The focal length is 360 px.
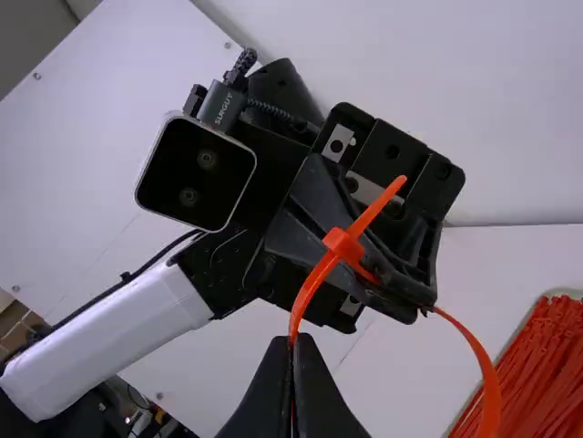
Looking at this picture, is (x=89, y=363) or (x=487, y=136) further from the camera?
(x=487, y=136)

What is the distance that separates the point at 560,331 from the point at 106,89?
3.130ft

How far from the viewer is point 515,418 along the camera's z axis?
1.398 ft

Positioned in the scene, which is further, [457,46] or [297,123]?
[457,46]

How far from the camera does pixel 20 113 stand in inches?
30.58

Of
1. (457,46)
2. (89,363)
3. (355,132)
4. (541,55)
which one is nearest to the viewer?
(355,132)

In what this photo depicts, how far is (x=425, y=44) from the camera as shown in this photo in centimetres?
54.1

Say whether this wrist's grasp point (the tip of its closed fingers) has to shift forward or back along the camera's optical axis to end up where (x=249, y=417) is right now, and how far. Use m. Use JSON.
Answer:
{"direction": "back", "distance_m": 0.038}

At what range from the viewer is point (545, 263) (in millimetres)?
579

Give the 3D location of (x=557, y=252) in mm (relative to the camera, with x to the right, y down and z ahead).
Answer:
(430, 47, 574)

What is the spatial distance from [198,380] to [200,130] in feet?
2.66

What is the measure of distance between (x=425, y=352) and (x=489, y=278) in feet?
0.60

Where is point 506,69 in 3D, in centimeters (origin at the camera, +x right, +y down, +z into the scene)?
(29.1, -20.9, 48.2)

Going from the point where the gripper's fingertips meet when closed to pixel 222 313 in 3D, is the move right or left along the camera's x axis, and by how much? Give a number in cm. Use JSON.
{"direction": "left", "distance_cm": 5.1}

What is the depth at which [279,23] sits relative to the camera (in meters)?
0.75

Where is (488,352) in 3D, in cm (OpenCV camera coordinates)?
(30.2, 19.9, 54.5)

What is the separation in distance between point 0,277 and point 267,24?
801 mm

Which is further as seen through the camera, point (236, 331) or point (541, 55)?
point (236, 331)

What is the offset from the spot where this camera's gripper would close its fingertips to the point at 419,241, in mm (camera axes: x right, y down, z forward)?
(46, -28, 37)

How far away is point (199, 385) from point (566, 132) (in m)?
0.85

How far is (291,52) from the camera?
0.81 m

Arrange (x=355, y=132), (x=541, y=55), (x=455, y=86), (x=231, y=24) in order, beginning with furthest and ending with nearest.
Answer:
(x=231, y=24)
(x=455, y=86)
(x=541, y=55)
(x=355, y=132)

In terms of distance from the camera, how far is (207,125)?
148mm

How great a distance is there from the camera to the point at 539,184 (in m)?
0.60

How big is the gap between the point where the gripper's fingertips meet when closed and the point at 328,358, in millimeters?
845

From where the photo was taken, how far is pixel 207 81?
0.85 m

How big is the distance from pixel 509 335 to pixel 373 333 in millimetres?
360
